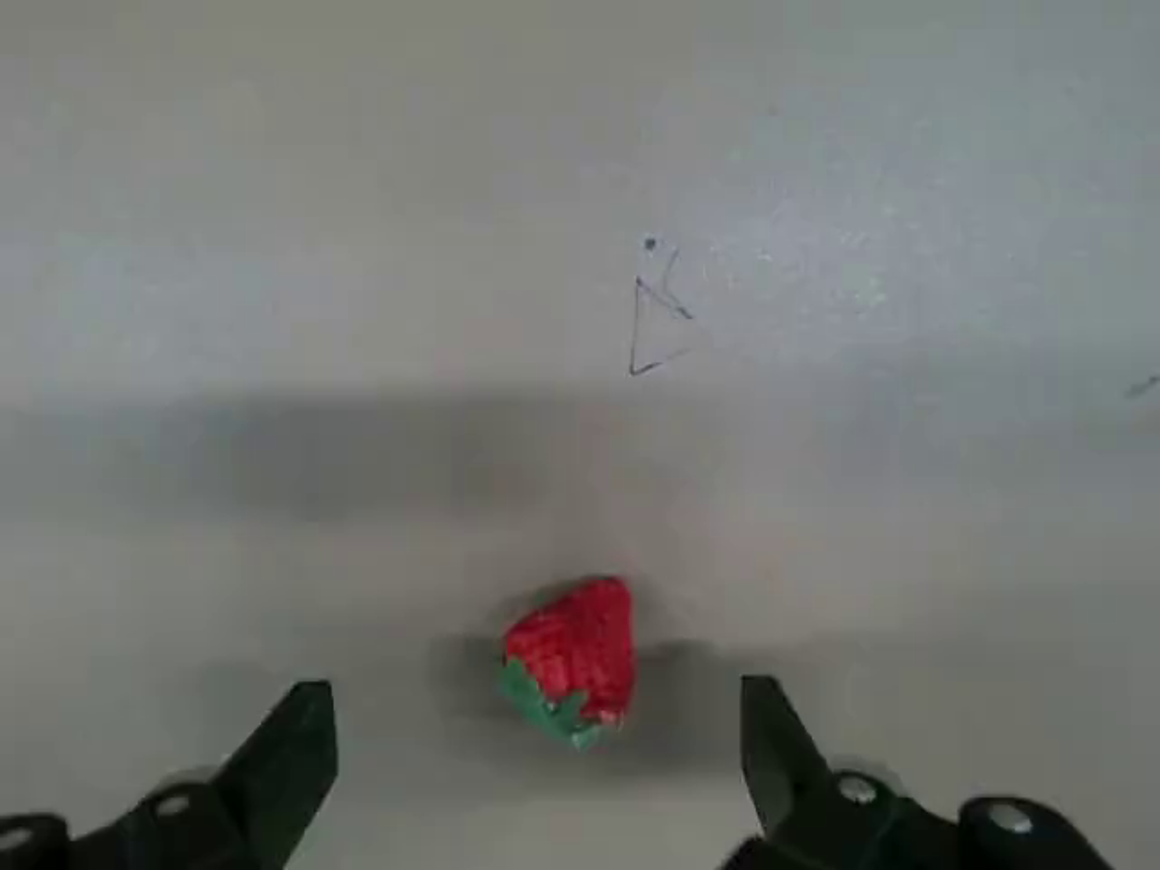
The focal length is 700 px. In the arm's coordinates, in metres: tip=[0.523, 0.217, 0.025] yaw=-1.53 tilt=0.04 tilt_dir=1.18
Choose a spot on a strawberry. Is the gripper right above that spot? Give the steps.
Strawberry: pixel (571, 662)
Where the gripper would land: (543, 683)
Offset right in the image ≈ 0.006 m
Offset up in the image ≈ 0.007 m
Image right, in the arm's axes = (cos(yaw), sin(yaw)) = (cos(-1.53), sin(-1.53)) = (0.041, -0.999)
Image up, in the arm's axes = (-sin(yaw), cos(yaw)) = (0.999, 0.041)
Move = offset right × image right + offset up × image up = 0.006 × (0.041, -0.999) + 0.007 × (0.999, 0.041) = (0.007, -0.006) m
Target = tip + move = (0.523, 0.217) + (0.007, -0.006) = (0.530, 0.211) m
Length of the move = √(0.007² + (-0.006)²) = 0.009 m
Lined up (within 0.02 m)? 0.009 < 0.02, so yes
